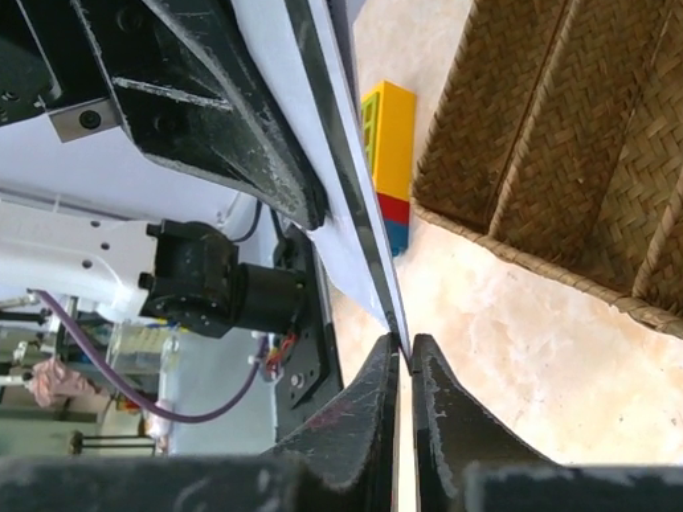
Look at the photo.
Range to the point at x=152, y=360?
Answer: 1.085 metres.
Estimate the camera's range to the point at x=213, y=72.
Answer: 0.140 metres.
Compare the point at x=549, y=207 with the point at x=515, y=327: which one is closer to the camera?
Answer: The point at x=549, y=207.
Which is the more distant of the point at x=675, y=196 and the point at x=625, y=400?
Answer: The point at x=625, y=400.
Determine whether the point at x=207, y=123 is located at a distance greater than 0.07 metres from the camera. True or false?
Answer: True.
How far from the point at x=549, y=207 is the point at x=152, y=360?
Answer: 0.955 metres.
